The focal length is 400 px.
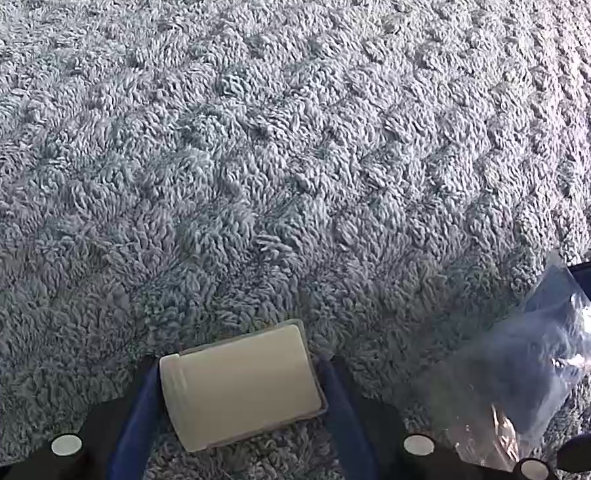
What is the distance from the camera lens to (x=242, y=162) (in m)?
0.152

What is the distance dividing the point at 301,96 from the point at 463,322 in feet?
0.377

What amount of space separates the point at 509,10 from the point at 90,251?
343 mm

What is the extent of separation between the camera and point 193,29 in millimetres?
176

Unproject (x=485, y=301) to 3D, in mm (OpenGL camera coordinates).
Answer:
(78, -23, -151)

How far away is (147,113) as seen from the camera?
0.153 metres

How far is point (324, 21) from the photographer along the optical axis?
19.6 cm

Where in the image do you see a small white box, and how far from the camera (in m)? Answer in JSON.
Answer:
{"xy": [242, 383], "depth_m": 0.110}

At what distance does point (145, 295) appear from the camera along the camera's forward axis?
12.6cm

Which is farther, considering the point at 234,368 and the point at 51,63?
the point at 51,63

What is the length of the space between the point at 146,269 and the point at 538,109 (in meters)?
0.238

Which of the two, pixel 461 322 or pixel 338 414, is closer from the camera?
pixel 338 414

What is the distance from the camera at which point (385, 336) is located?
0.136 metres

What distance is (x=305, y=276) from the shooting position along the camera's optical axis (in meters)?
0.140

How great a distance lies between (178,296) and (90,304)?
30mm

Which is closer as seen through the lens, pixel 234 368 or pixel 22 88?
pixel 234 368

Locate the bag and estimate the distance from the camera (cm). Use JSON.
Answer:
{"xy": [523, 370], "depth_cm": 11.2}

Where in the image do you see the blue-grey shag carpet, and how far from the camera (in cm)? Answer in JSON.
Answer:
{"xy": [242, 128], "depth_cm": 15.8}

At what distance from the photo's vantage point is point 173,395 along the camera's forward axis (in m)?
0.106

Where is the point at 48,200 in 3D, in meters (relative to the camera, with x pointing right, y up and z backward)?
(-0.091, 0.017, -0.131)
